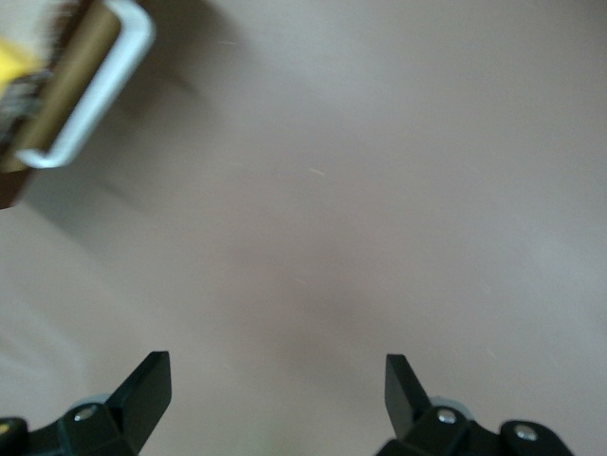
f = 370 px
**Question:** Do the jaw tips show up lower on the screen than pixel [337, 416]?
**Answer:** No.

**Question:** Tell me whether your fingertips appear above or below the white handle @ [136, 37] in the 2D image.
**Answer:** The fingertips appear below the white handle @ [136, 37] in the 2D image.

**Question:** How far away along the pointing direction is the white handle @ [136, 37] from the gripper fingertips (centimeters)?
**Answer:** Along where the gripper points, the separation between its tips and the white handle @ [136, 37] is 16.2 cm.

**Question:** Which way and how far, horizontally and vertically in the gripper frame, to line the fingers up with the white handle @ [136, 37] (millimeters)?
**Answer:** The in-plane displacement from the gripper axis to the white handle @ [136, 37] amounts to 128 mm left and 201 mm up.

